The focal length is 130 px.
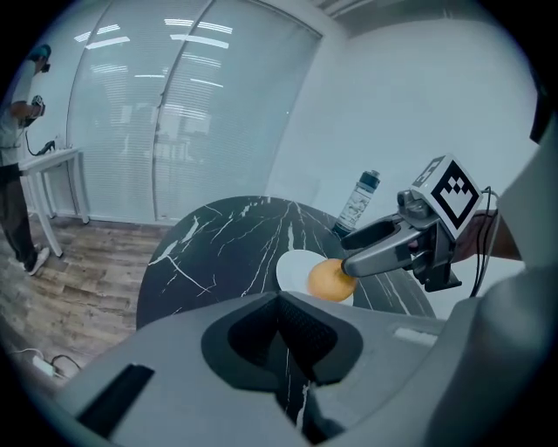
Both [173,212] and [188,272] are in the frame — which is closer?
[188,272]

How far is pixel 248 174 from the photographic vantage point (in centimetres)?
119.2

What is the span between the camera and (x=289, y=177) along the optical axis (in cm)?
118.2

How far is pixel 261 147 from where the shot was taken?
1100 mm

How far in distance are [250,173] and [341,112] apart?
951 millimetres

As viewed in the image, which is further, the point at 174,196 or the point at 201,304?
the point at 174,196

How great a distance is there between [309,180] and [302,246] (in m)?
0.900

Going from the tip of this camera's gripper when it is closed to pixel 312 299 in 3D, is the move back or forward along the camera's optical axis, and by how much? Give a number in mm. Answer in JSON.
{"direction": "back", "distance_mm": 21}

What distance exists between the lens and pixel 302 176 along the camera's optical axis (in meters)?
1.132

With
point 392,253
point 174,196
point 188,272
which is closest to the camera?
point 392,253

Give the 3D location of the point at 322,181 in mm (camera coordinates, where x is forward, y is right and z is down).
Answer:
(991, 341, -337)

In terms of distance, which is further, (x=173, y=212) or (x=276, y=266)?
(x=173, y=212)

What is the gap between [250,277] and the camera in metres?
0.193

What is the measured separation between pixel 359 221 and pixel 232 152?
44.26 inches

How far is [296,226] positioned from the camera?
1.299 ft

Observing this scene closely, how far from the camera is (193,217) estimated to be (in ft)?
0.865

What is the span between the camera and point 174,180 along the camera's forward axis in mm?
948

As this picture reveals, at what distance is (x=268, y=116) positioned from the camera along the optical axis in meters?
0.966

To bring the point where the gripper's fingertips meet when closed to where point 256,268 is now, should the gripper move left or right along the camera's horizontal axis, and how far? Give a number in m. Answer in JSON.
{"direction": "left", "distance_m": 0.045}

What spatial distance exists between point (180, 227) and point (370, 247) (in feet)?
1.020

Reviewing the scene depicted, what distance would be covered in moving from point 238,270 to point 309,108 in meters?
1.460

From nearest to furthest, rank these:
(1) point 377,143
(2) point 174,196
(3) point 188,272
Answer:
1. (3) point 188,272
2. (1) point 377,143
3. (2) point 174,196

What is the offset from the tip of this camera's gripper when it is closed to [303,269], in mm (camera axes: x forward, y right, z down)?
(131, 39, 34)

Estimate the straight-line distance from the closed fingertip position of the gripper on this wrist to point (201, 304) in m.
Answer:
0.112

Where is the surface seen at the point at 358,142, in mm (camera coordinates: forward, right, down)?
(720, 531, -540)

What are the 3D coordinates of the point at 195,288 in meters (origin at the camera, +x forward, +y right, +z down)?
(0.144, -0.108, 0.084)

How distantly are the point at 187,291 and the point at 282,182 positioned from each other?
3.860 feet
